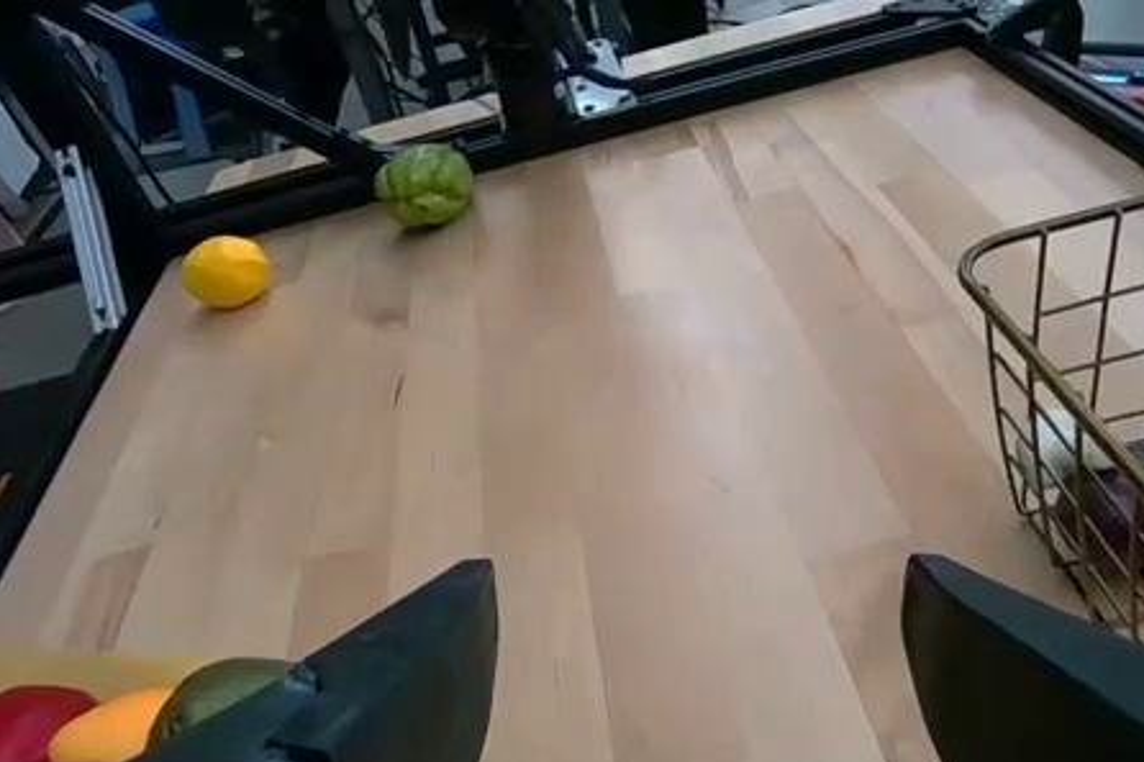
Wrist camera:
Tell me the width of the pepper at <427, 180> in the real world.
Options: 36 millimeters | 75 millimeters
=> 75 millimeters
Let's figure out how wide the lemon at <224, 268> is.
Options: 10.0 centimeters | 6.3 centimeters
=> 6.3 centimeters
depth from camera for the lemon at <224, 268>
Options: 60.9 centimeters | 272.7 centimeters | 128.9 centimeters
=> 60.9 centimeters
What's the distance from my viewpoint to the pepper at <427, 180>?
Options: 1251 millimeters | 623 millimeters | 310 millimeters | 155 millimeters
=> 623 millimeters
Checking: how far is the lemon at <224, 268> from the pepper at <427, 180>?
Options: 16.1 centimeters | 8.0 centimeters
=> 16.1 centimeters
